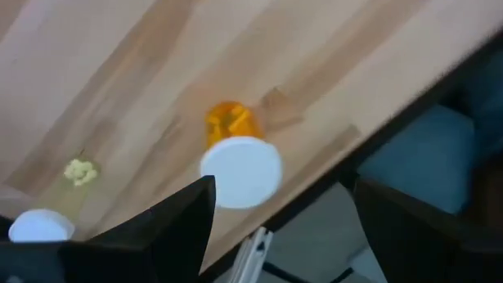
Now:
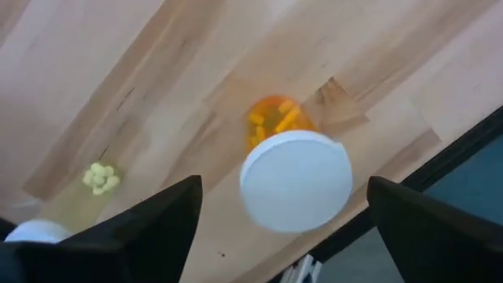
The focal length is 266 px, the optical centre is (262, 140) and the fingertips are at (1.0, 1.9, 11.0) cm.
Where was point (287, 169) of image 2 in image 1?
[234, 164]
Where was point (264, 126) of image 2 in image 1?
[220, 126]
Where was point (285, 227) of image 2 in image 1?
[233, 205]
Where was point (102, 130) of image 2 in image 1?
[80, 132]
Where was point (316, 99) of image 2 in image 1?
[262, 103]
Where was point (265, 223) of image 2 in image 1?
[219, 203]
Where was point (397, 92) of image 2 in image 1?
[326, 98]
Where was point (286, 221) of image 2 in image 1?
[235, 200]
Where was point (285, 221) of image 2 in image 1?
[235, 200]
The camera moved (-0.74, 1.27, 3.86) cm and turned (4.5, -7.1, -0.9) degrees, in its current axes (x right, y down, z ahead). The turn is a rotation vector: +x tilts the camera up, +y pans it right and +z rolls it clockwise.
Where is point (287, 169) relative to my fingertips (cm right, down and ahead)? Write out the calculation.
Match in image 1: (234, 164)
Lens distortion: small
Corrected for the turn = (234, 164) rotated by (-4.5, 7.1, 0.9) degrees = (266, 185)
Shift in x = 266 - 287 = -21 px
Pixels from centre = 266 - 262 = 4 px
Depth = (focal length × move right - pixels from centre × move ahead) / shift = (266 × (-0.74) - 4 × 3.86) / (-21) = (-196.84 - 15.44) / (-21) = -212.28 / (-21) = 10.1 cm
Right of the camera = (x - centre x) × depth / focal length = (287 - 262) × 10.1 / 266 = 0.9 cm
Down from the camera = (y - centre y) × depth / focal length = (169 - 140) × 10.1 / 266 = 1.1 cm
From the fingertips = (right, down, depth) - fingertips = (0.9, 1.1, 10.1) - (1.0, 1.9, 11.0) = (-0.1, -0.8, -0.9) cm
Between the fingers? maybe
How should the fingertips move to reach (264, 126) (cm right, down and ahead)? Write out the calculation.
Match in image 1: (220, 126)
Lens distortion: small
Corrected for the turn = (220, 126) rotated by (-4.5, 7.1, 0.9) degrees = (253, 147)
Shift in y = 147 - 126 = 21 px
Pixels from centre = 147 - 140 = 7 px
Depth = (focal length × move down - pixels from centre × move ahead) / shift = (266 × 1.27 - 7 × 3.86) / 21 = (337.82 - 27.02) / 21 = 310.8 / 21 = 14.8 cm
Right of the camera = (x - centre x) × depth / focal length = (264 - 262) × 14.8 / 266 = 0.1 cm
Down from the camera = (y - centre y) × depth / focal length = (126 - 140) × 14.8 / 266 = -0.8 cm
From the fingertips = (right, down, depth) - fingertips = (0.1, -0.8, 14.8) - (1.0, 1.9, 11.0) = (-0.9, -2.7, 3.8) cm
Between the fingers? no
